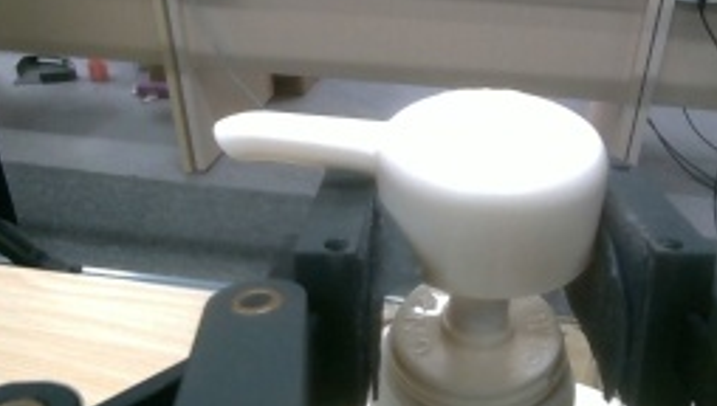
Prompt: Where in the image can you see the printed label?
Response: not in view

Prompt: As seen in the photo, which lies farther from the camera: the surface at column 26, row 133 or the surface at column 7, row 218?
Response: the surface at column 26, row 133

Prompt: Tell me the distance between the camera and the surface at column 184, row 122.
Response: 1.73 m

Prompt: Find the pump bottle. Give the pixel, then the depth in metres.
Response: column 489, row 190, 0.08 m

